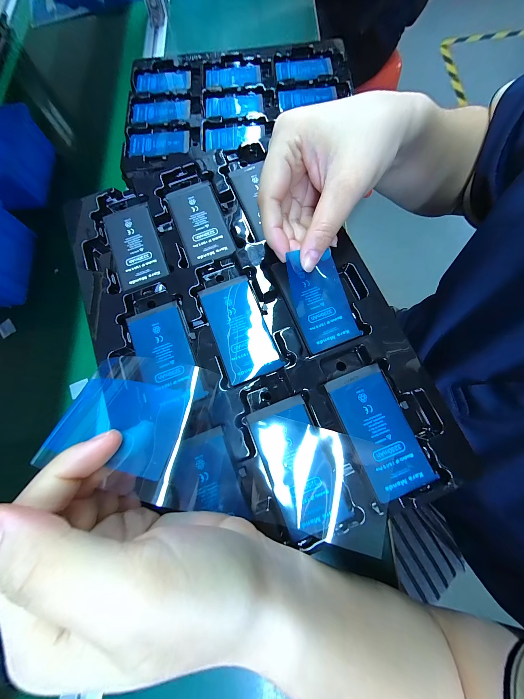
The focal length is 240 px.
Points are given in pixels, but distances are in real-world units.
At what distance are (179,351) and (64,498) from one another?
0.111m

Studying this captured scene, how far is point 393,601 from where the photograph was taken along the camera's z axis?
0.586ft

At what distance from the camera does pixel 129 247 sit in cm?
21.2

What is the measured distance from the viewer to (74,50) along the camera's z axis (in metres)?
0.572

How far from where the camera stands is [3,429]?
1.128 feet

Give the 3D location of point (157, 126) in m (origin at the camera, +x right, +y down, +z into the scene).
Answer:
(-0.154, -0.329, 0.347)

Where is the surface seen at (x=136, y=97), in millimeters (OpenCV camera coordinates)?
(-188, -377, 353)

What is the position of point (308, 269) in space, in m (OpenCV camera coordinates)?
(0.035, -0.060, 0.177)

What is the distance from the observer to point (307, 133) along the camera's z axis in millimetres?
141

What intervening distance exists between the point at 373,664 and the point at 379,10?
1.191m

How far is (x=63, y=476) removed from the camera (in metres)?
0.094

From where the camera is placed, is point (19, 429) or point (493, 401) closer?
point (493, 401)

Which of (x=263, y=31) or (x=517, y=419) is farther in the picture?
(x=263, y=31)

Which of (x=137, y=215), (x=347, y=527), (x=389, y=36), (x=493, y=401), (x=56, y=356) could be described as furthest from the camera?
(x=389, y=36)

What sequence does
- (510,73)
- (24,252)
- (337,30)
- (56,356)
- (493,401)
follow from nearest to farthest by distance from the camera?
(493,401)
(24,252)
(56,356)
(337,30)
(510,73)

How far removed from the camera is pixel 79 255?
0.207 m

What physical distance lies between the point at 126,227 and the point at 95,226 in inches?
1.02

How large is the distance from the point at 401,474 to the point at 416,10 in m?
1.233

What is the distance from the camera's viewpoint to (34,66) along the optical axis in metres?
0.554

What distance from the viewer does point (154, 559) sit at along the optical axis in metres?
0.077

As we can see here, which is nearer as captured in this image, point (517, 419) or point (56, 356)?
point (517, 419)

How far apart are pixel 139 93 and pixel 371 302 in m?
0.473

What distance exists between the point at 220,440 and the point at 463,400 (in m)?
0.206
